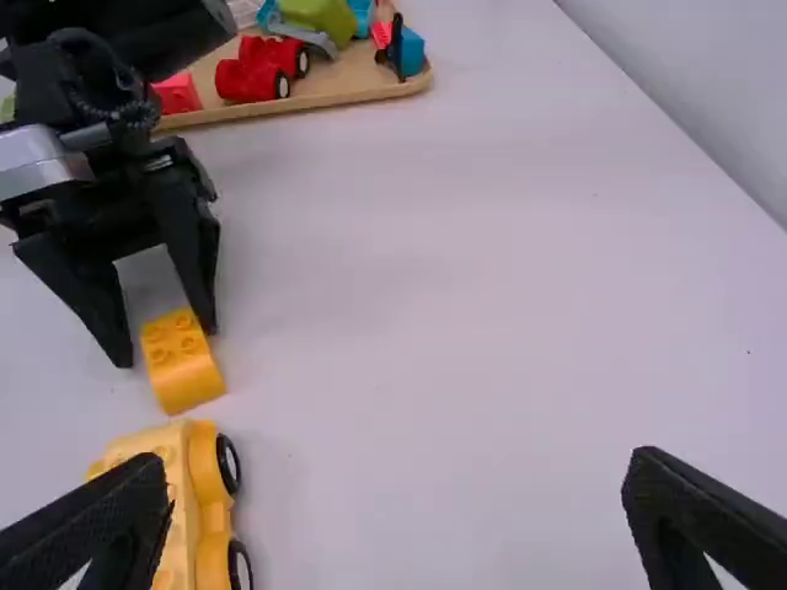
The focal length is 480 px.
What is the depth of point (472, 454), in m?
0.24
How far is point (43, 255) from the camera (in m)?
0.24
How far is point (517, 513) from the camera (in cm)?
22.1
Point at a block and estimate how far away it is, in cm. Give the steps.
Position in the image: (185, 374)
Edge pixels: (161, 317), (196, 405)
Size in the image = sqrt((196 - 161)^2 + (405 - 317)^2) = 95 px
Real size ≈ 5.4 cm
Depth = focal length * real size / size in the image = 480 * 5.4 / 95 = 27.3 cm
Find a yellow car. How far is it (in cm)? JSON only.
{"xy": [203, 558], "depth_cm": 18.2}
